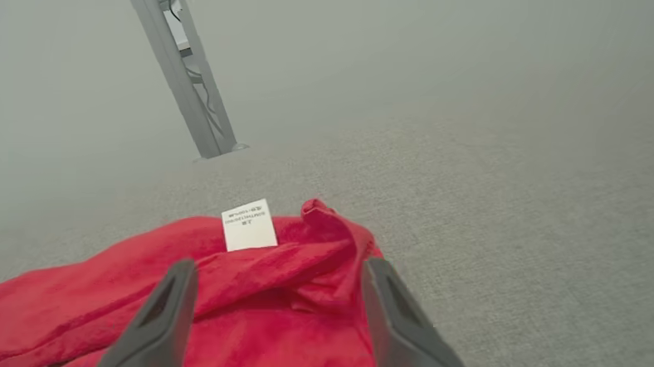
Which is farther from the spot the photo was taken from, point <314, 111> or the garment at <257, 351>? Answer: Point <314, 111> lies farther out.
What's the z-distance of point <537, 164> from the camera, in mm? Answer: Roughly 270 mm.
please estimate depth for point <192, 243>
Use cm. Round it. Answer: Depth: 20 cm.
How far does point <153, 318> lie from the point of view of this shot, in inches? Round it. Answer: About 3 in.
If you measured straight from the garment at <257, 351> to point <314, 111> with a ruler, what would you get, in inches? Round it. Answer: approx 23 in
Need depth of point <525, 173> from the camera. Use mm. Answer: 265 mm from the camera.
